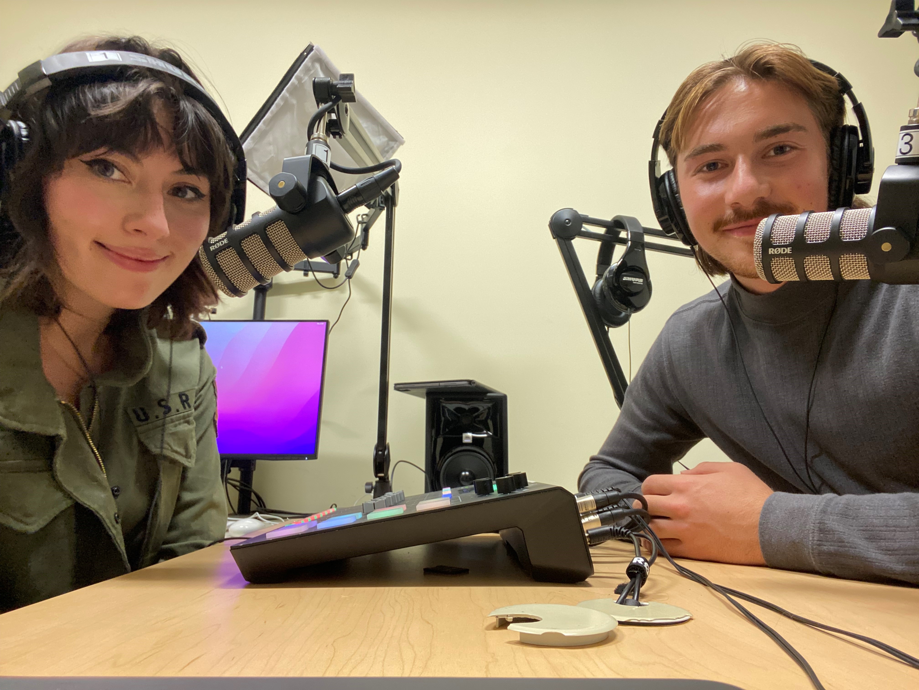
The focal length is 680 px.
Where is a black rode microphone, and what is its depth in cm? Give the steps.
Position in the image: (288, 228)
Endpoints: (209, 276), (400, 164)
Span in pixels = sqrt((400 - 209)^2 + (276 - 164)^2) = 221 px
Real span ≈ 19.1 cm
Distance from the camera = focal length * real span / span in pixels = 680 * 19.1 / 221 = 58.8 cm
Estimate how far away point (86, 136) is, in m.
0.65
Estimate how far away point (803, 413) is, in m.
0.71
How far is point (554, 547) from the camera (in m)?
0.47
